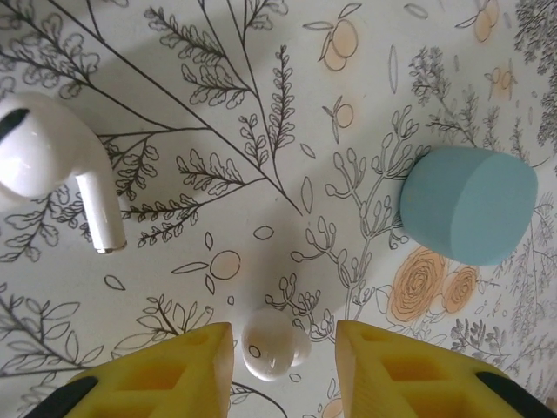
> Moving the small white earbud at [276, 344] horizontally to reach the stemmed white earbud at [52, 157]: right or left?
left
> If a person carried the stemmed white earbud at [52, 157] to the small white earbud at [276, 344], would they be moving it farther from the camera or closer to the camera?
farther
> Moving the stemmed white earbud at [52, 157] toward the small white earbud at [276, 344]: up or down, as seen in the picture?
down
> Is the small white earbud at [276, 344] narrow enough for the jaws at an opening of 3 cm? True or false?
true
